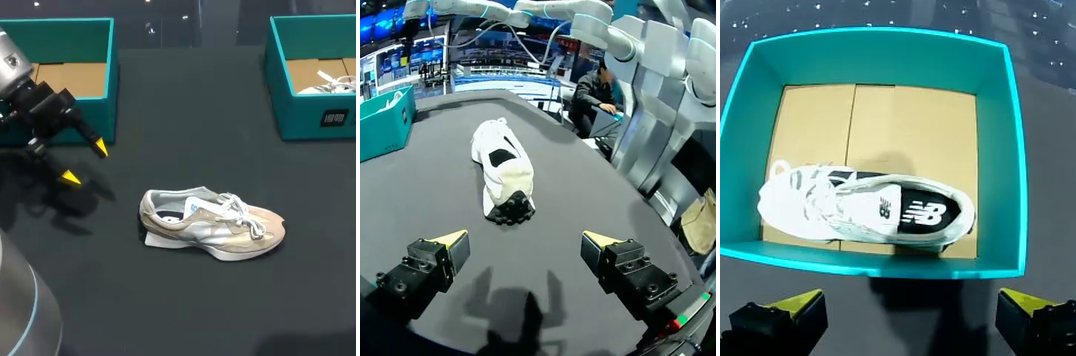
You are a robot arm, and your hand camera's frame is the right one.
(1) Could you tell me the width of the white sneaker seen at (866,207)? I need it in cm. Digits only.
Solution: 7.9
